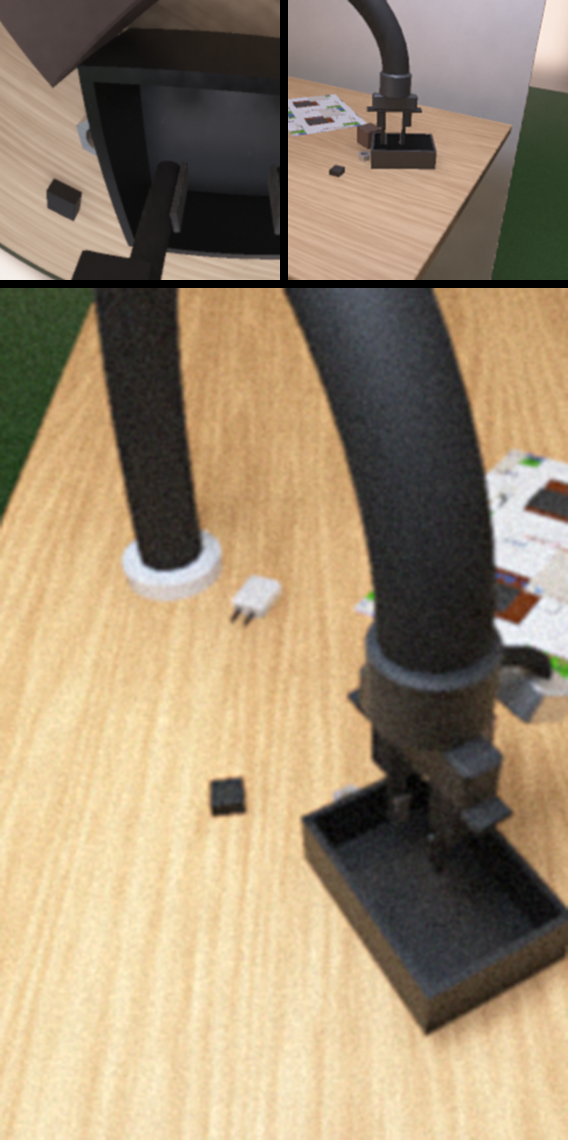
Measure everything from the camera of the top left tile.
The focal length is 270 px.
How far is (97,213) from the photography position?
21.4cm

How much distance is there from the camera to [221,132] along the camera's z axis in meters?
0.128

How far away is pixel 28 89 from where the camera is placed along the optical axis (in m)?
0.156

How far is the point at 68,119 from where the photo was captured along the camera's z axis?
159 mm

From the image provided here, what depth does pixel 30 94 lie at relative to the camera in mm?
158

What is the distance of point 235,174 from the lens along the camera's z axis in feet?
0.469

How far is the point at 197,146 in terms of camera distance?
0.138 metres

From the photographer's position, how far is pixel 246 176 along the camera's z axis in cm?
14.1

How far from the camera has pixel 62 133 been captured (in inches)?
6.63
